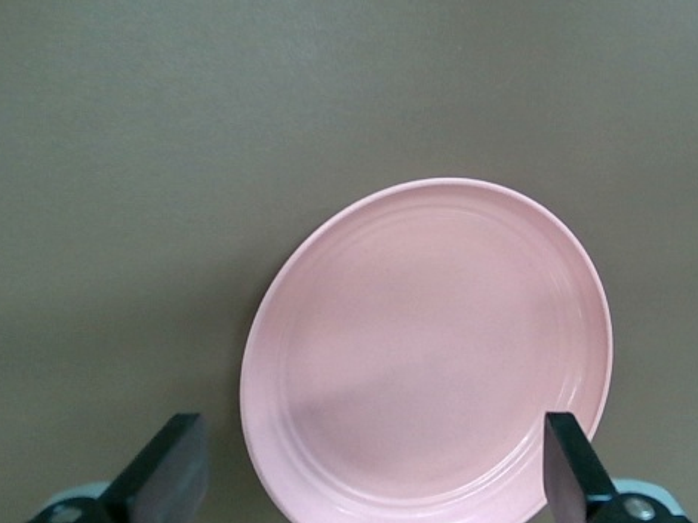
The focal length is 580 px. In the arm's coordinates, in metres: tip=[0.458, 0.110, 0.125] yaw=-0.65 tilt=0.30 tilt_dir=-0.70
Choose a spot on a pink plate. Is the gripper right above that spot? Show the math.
Pink plate: pixel (430, 357)
Where the gripper would land: (315, 307)
Error right in the image ≈ 0.062 m
Error up in the image ≈ -0.035 m
Image right, in the arm's axes = (cos(yaw), sin(yaw)) = (cos(-0.65), sin(-0.65)) = (0.796, -0.605)
Image up, in the arm's axes = (-sin(yaw), cos(yaw)) = (0.605, 0.796)
Move = error right * image right + error up * image up = 0.062 * (0.796, -0.605) + (-0.035) * (0.605, 0.796) = (0.028, -0.065) m
Target = tip + move = (0.458, 0.110) + (0.028, -0.065) = (0.486, 0.045) m
Length of the move = sqrt(0.028^2 + (-0.065)^2) = 0.071 m
Lined up (within 0.02 m)? 0.071 >= 0.02, so no
